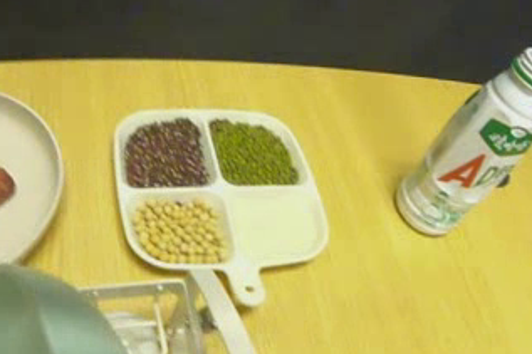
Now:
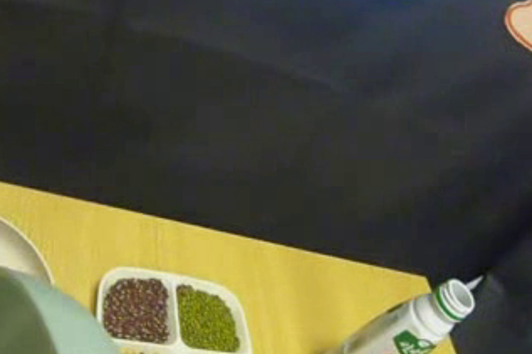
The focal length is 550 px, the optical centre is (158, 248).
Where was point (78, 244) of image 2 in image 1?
[87, 101]
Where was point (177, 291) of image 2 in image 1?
[210, 127]
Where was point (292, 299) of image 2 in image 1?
[355, 118]
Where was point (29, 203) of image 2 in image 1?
[26, 73]
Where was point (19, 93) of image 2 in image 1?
out of view
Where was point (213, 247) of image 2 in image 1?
[249, 78]
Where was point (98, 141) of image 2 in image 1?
[93, 3]
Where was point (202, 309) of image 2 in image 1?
[244, 142]
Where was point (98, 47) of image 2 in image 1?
out of view
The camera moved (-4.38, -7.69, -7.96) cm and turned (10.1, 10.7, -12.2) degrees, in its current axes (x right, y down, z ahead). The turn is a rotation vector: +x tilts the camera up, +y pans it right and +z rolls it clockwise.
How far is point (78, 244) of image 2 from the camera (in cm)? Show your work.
In image 1: (87, 101)
Lens distortion: too large to triangulate
Depth by eye ≈ 56.0 cm
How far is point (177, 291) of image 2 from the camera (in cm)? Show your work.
In image 1: (210, 127)
Lens distortion: too large to triangulate
Depth by eye ≈ 54.8 cm
